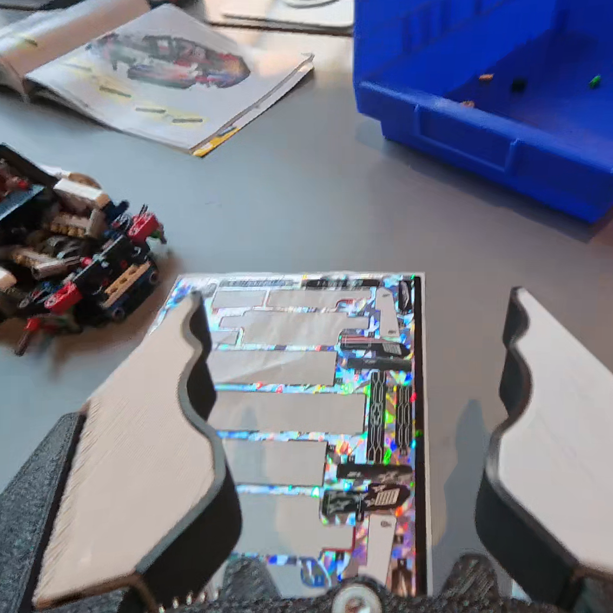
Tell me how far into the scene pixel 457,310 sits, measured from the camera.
24.0 cm
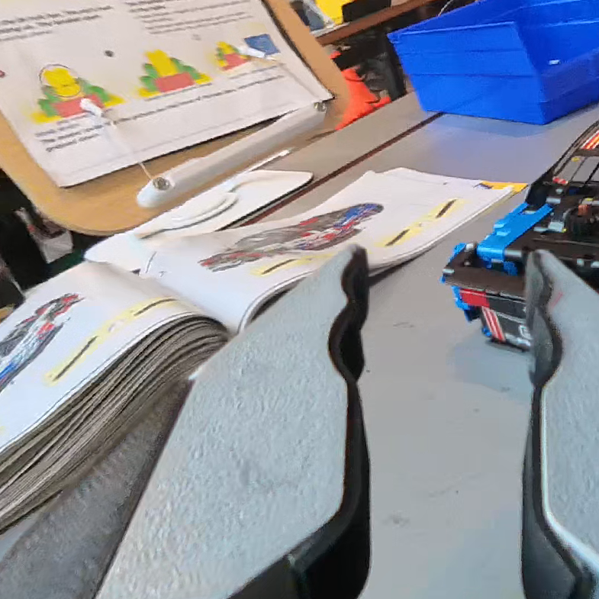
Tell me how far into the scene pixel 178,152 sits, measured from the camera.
57.6 cm
